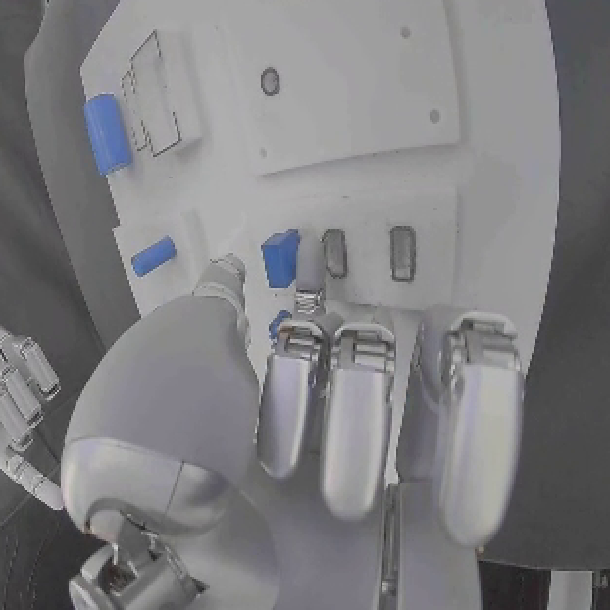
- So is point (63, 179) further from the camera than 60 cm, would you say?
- Nope
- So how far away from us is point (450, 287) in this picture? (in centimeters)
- It's roughly 11.7 cm from the lens.
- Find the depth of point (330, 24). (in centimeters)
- It's 8.9 cm away.
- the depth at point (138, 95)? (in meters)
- It's about 0.133 m away.
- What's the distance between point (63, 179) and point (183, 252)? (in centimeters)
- That's roughly 34.4 cm.
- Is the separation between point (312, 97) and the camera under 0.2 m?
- Yep
